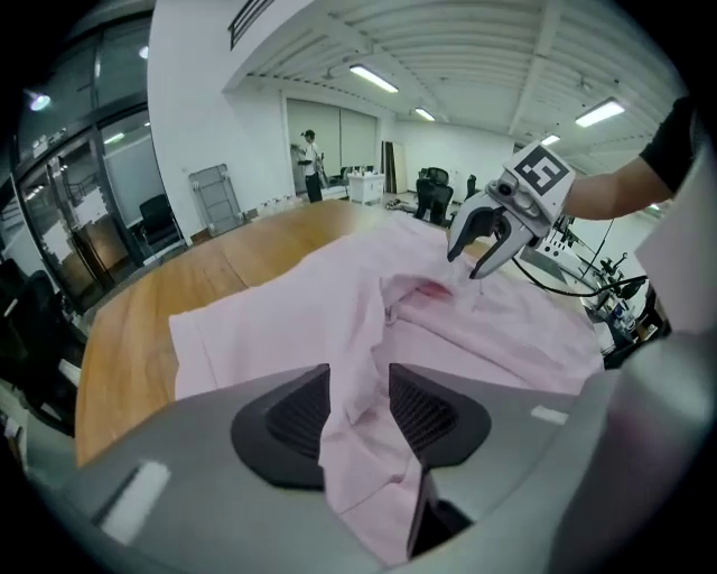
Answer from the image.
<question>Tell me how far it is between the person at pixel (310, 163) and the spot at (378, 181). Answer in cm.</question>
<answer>approximately 185.7cm</answer>
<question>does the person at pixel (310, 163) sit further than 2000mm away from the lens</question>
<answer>yes</answer>
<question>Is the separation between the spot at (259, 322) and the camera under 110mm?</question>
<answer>no</answer>
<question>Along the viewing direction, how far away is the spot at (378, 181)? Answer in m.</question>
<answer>approximately 4.050m</answer>
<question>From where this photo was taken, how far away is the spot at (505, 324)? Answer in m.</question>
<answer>approximately 0.203m</answer>
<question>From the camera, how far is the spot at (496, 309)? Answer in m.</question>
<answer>approximately 0.224m</answer>
